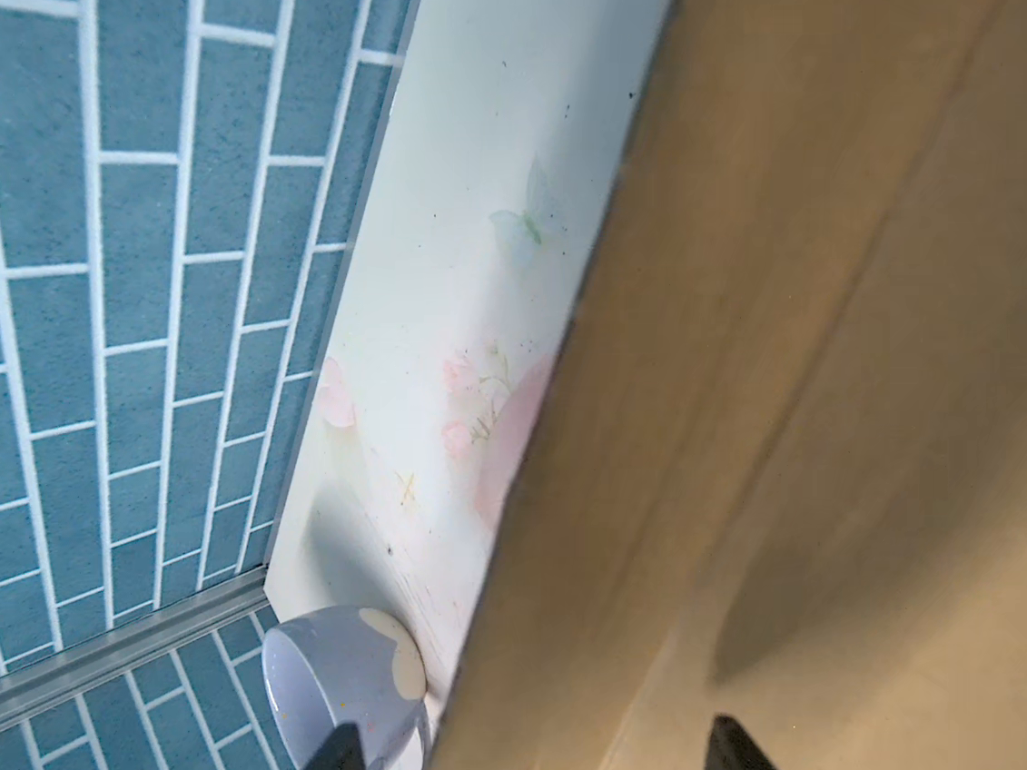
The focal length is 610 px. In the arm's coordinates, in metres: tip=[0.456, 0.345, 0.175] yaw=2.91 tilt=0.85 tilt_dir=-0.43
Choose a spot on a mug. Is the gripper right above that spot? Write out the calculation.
Mug: pixel (345, 672)
Spot straight below the gripper: (887, 459)
Error right in the picture ≈ -0.255 m
Error up in the picture ≈ -0.195 m
Picture right, in the arm's axes = (cos(yaw), sin(yaw)) = (cos(2.91), sin(2.91)) = (-0.973, 0.230)
Picture up, in the arm's axes = (-sin(yaw), cos(yaw)) = (-0.230, -0.973)
Move = error right · picture right + error up · picture up = -0.255 · (-0.973, 0.230) + (-0.195) · (-0.230, -0.973) = (0.293, 0.131) m
Target = tip + move = (0.456, 0.345) + (0.293, 0.131) = (0.749, 0.476) m
Distance to move = √(0.293² + 0.131²) = 0.321 m
Lined up (within 0.02 m)? 0.321 ≥ 0.02, so no
